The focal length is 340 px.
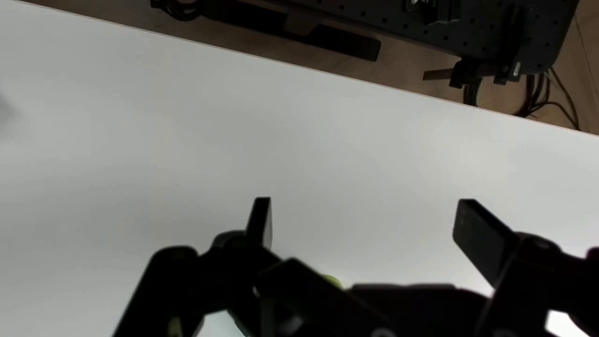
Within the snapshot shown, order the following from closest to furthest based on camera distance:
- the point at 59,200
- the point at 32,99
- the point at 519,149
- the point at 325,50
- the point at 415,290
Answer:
1. the point at 415,290
2. the point at 32,99
3. the point at 59,200
4. the point at 519,149
5. the point at 325,50

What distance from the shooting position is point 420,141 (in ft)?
1.776

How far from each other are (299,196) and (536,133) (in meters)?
0.399

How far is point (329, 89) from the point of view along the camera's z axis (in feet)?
1.661

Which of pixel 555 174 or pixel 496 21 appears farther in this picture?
pixel 555 174

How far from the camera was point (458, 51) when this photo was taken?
0.491 meters

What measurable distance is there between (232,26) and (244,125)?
85.2cm

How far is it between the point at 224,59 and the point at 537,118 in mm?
1467

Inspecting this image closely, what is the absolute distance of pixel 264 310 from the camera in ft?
0.321

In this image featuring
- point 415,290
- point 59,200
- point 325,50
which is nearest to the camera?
point 415,290

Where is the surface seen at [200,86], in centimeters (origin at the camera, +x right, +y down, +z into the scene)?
(-14.4, -11.9, 48.8)

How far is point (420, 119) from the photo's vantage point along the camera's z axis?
532mm

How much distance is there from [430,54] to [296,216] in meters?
1.052

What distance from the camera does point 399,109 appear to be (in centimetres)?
52.5

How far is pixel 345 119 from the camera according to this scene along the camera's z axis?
1.705 ft

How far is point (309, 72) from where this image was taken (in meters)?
0.498

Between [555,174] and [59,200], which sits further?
[555,174]

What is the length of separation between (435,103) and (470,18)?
0.122 metres

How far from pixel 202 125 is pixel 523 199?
54.3cm

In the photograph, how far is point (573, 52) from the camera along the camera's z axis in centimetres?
140.8

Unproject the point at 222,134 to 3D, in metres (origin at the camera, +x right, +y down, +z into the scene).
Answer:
(-0.116, -0.053, 0.507)

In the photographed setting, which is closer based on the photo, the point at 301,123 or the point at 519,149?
the point at 301,123

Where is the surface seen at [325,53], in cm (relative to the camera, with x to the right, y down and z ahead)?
(8.9, -43.6, 127.7)
